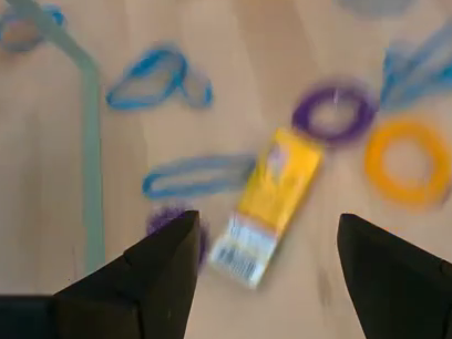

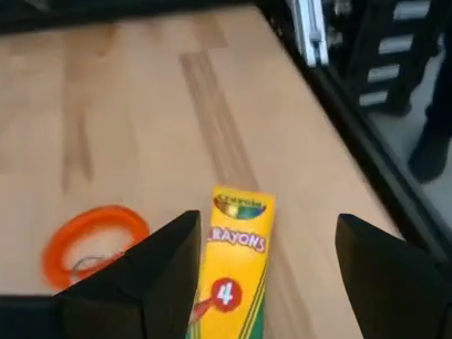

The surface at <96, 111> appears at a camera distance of 0.256 m.
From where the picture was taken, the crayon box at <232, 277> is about 0.171 m away.
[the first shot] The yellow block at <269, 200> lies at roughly 0.228 m from the camera.
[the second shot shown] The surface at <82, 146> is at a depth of 0.236 m.
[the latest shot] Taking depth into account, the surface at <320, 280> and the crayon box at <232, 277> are 0.049 m apart.
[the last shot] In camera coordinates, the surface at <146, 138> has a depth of 0.241 m.
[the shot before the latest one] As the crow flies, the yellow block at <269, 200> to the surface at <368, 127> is 0.081 m.
